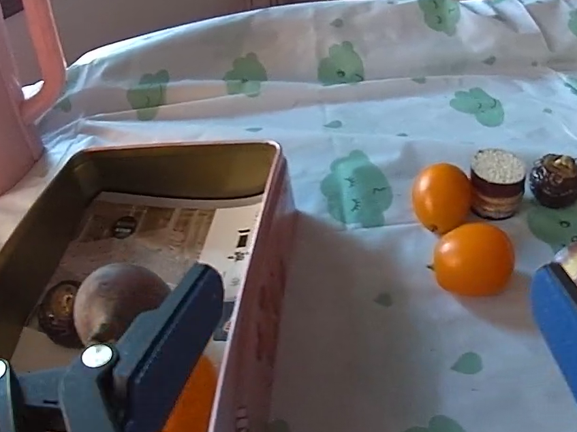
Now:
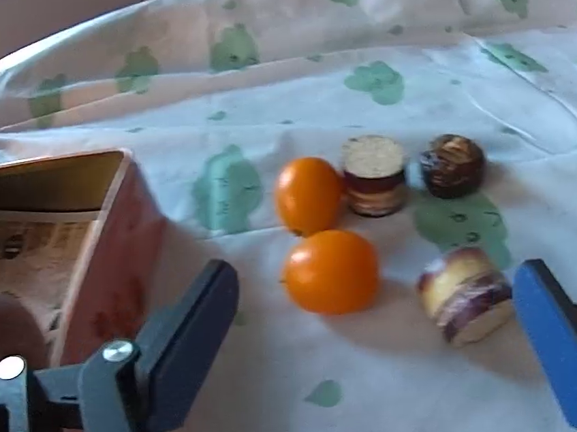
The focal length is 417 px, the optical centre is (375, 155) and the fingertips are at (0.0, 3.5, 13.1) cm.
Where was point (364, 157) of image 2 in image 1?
[491, 166]
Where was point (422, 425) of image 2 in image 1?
[552, 390]
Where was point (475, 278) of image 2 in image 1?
out of view
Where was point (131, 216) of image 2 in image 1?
[281, 203]
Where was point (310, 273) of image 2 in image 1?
[457, 259]
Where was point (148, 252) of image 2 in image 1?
[288, 240]
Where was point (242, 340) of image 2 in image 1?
[391, 318]
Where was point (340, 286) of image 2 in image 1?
[481, 271]
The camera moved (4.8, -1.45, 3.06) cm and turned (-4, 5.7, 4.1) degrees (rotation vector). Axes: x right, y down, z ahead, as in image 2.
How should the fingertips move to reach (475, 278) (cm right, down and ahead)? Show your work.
Same point in image 1: out of view, so can't triangulate
Estimated depth ~ 14.2 cm
Right of the camera ~ 3.6 cm
Down from the camera ~ 4.4 cm
From the fingertips = (right, down, depth) - fingertips = (3.6, 4.4, 14.2) - (0.0, 3.5, 13.1) = (3.6, 0.9, 1.1) cm
Between the fingers? maybe
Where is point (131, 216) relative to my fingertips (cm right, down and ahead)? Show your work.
Same point in image 1: (281, 203)
Lens distortion: too large to triangulate
Estimated depth ~ 16.9 cm
Right of the camera ~ -11.3 cm
Down from the camera ~ 2.8 cm
From the fingertips = (right, down, depth) - fingertips = (-11.3, 2.8, 16.9) - (0.0, 3.5, 13.1) = (-11.3, -0.7, 3.8) cm
Between the fingers? no
